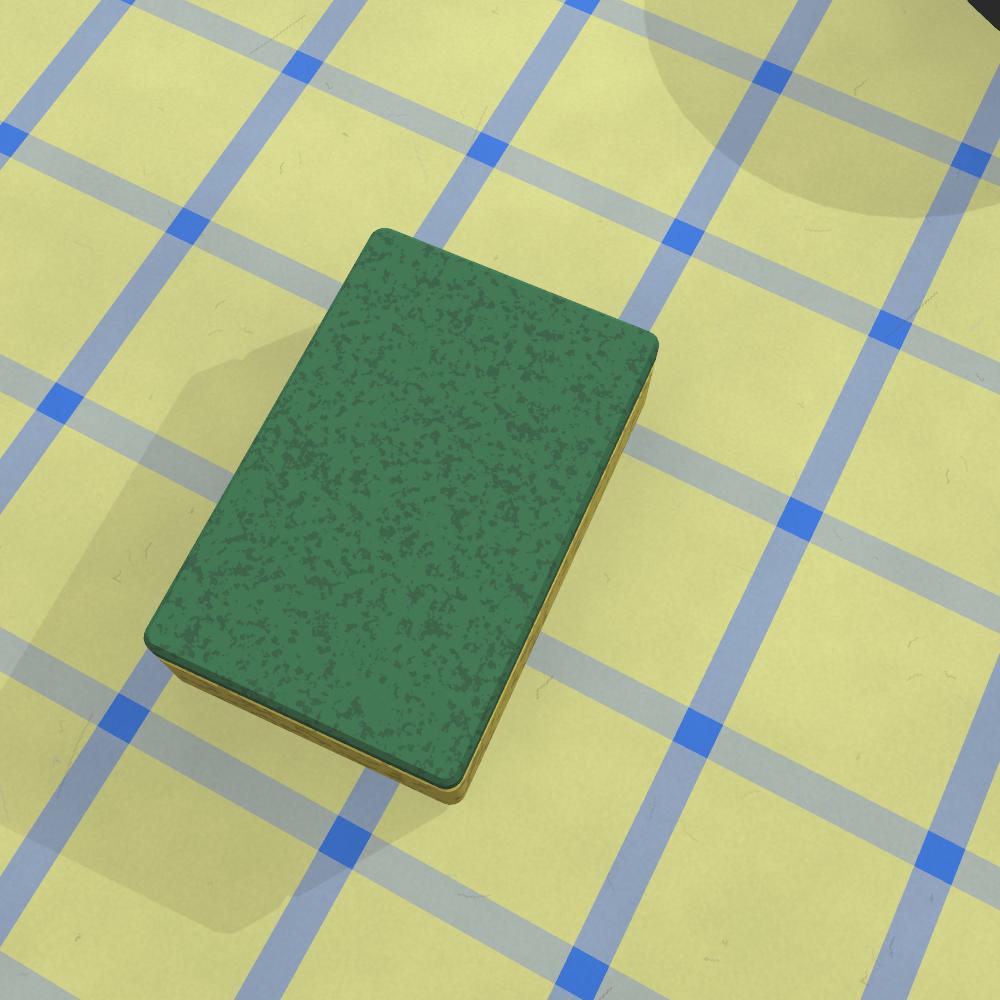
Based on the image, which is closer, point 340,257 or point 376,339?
point 376,339

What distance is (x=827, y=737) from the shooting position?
0.24 metres

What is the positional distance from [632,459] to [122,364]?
0.11 metres

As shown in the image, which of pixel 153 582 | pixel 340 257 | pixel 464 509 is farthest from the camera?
pixel 340 257

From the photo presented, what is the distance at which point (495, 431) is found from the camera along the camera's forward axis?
0.23m

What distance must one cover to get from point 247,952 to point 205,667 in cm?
5.2

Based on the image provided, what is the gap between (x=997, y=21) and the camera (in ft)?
0.96

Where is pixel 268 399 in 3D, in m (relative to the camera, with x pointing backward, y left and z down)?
(-0.262, 0.047, -0.021)

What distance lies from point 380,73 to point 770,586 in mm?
145

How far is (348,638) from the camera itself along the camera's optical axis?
8.55 inches

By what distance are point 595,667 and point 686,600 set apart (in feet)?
0.07

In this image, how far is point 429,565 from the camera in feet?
0.73

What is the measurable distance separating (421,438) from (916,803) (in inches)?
4.39

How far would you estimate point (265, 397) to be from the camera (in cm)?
26.2

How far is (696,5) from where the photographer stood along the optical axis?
0.30 m

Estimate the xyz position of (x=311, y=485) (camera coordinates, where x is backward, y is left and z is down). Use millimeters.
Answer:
(-227, 33, -3)

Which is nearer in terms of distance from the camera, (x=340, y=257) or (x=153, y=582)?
(x=153, y=582)

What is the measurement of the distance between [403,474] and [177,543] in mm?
53

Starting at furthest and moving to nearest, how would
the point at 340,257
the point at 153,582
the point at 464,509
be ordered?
the point at 340,257 → the point at 153,582 → the point at 464,509

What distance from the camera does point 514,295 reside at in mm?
241

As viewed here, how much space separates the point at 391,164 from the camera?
0.28 m

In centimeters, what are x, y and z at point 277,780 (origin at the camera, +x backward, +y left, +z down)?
(-23.5, 4.1, 5.1)
